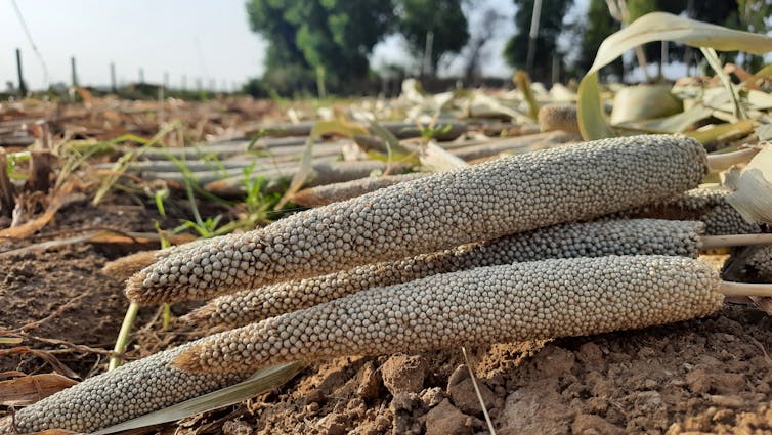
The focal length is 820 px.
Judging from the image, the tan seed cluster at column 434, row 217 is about 22 centimeters long.
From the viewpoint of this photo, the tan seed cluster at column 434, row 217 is 30 centimeters away.
